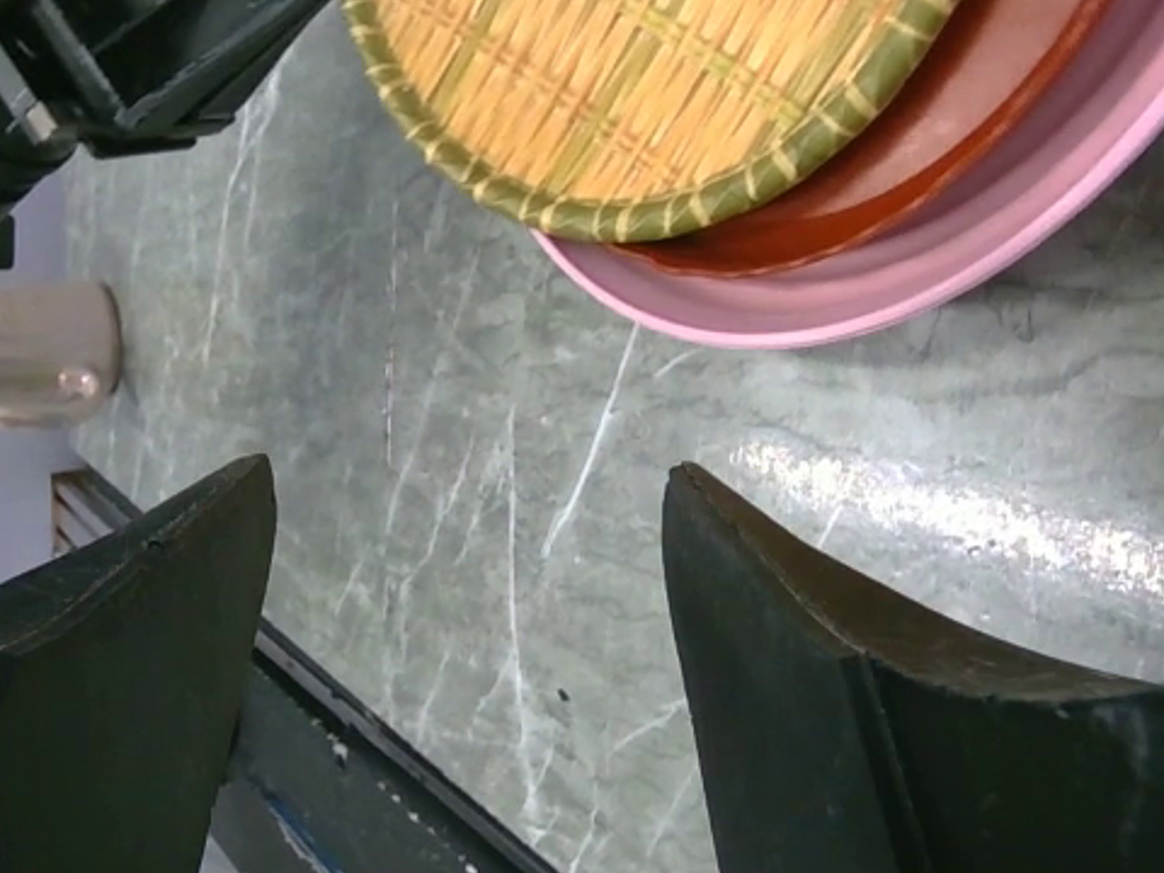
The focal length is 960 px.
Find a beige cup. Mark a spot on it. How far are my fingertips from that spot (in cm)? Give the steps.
Where the fingertips would meet: at (462, 482), depth ~ 14.9 cm
Beige cup: at (32, 362), depth ~ 61.7 cm
Forward = object depth - fingertip depth = 61.7 - 14.9 = 46.8 cm
Right of the fingertips ~ -29.7 cm
Down from the fingertips ~ -1.9 cm
Distance = sqrt(forward**2 + right**2 + down**2) = sqrt(46.8**2 + (-29.7)**2 + (-1.9)**2) = 55.5 cm
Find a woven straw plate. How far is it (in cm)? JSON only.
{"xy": [631, 3], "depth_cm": 23.3}
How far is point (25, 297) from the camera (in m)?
0.63
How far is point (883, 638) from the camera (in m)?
0.08
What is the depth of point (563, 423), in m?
0.29
